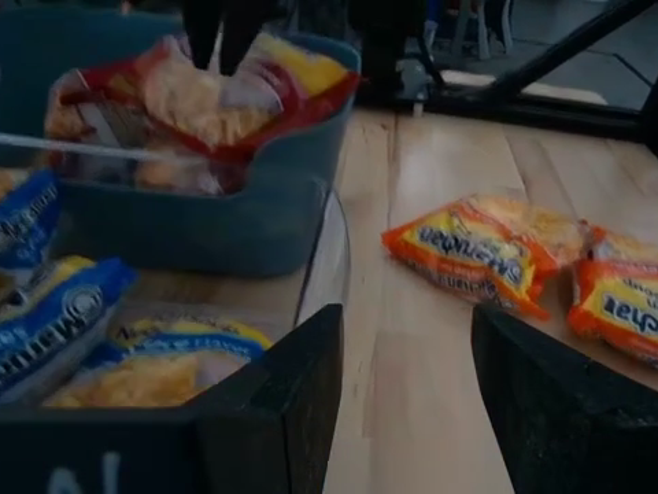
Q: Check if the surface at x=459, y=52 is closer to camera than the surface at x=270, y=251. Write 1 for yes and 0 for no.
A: 0
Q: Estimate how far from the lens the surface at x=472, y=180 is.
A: About 0.443 meters from the camera.
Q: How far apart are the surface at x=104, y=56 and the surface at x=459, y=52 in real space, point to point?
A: Roughly 2.778 meters.
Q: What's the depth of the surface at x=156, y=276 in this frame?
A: 0.308 meters.
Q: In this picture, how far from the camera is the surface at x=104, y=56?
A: It's roughly 0.388 meters from the lens.
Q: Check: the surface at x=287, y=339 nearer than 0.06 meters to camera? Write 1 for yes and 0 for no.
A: 0
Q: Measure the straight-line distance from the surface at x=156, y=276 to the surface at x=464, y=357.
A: Estimated: 0.208 meters.
